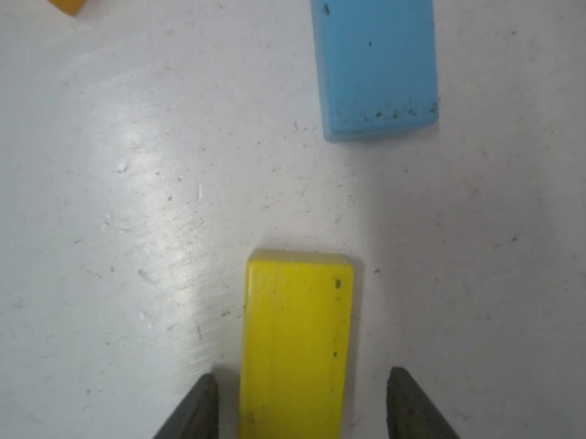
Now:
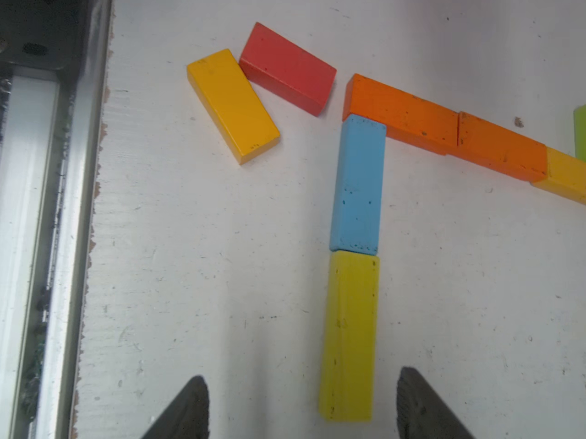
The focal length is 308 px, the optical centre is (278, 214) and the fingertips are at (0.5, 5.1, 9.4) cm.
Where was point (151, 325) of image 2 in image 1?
[40, 381]
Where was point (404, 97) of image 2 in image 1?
out of view
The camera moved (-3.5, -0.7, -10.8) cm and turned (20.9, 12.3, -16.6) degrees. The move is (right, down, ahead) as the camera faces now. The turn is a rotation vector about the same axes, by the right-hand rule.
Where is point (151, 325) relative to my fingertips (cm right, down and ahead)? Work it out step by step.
Match in image 1: (40, 381)
Lens distortion: small
With the camera's turn undone = (40, 381) rotated by (-20.9, -12.3, 16.6) degrees = (-304, 507)
Parallax in x = -304 - 151 = -455 px
Pixels from centre = -304 - 278 = -582 px
Depth = (focal length * move right - pixels from centre * move ahead) / parallax = (308 * (-3.5) - (-582) * (-10.8)) / (-455) = (-1078 - 6285.6) / (-455) = -7363.6 / (-455) = 16.2 cm
Right of the camera ~ -6.8 cm
Down from the camera ~ 5.5 cm
From the fingertips = (right, down, depth) - fingertips = (-6.8, 5.5, 16.2) - (0.5, 5.1, 9.4) = (-7.3, 0.4, 6.8) cm
Between the fingers? no
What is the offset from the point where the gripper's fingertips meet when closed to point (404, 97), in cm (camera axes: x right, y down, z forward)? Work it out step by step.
Match in image 1: out of view, so can't triangulate
Estimated depth ~ 22.8 cm
Right of the camera ~ 9.3 cm
Down from the camera ~ -8.1 cm
From the fingertips = (right, down, depth) - fingertips = (9.3, -8.1, 22.8) - (0.5, 5.1, 9.4) = (8.8, -13.2, 13.4) cm
Between the fingers? no
